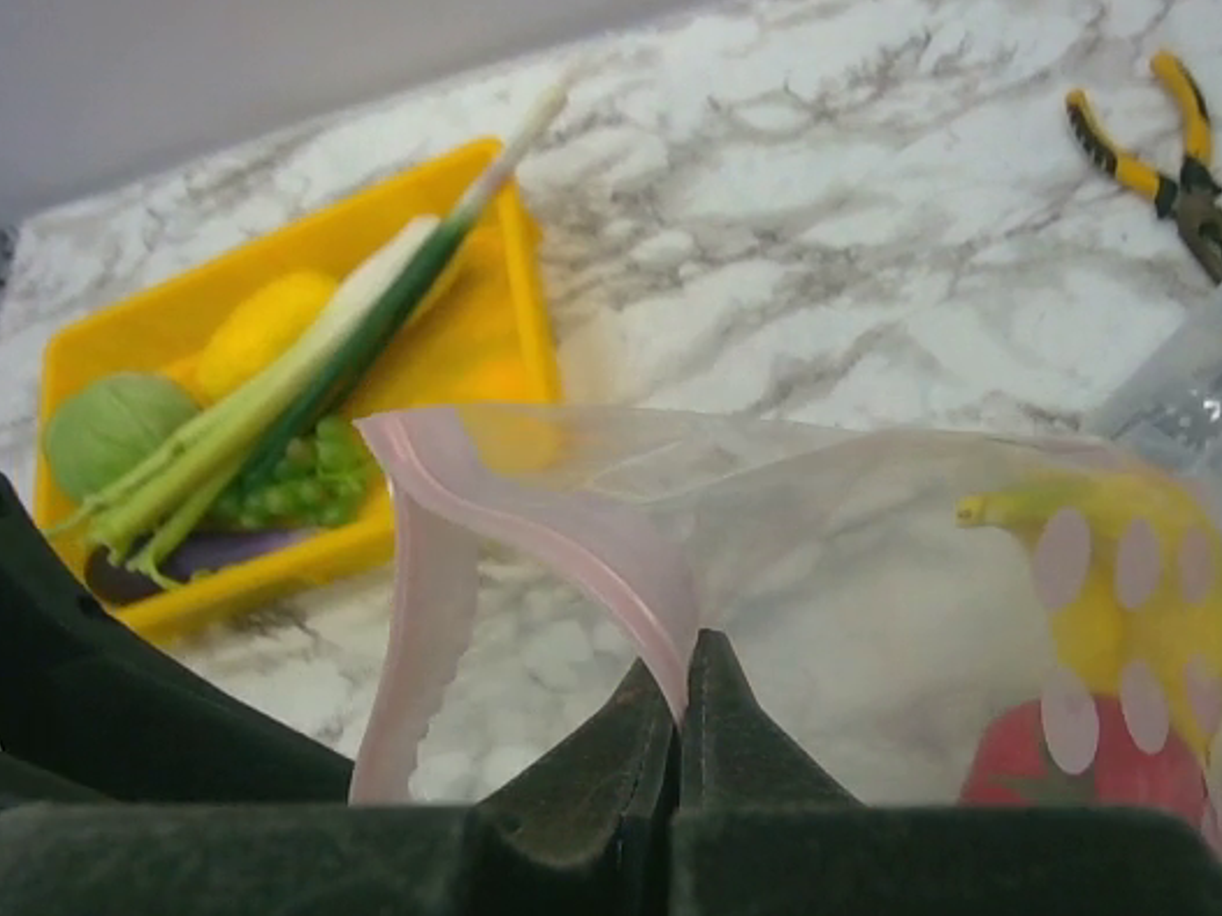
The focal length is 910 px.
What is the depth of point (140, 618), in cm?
53.5
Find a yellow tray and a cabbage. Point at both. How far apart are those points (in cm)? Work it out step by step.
Yellow tray: pixel (483, 344), depth: about 60.0 cm
Cabbage: pixel (117, 418), depth: about 56.6 cm
Difference in the image plane: about 22.8 cm
Depth difference = 60.0 - 56.6 = 3.4 cm
Total distance = sqrt(difference in the image plane^2 + depth difference^2) = sqrt(22.8^2 + 3.4^2) = 23.1 cm
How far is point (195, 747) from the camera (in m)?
0.20
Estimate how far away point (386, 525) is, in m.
0.51
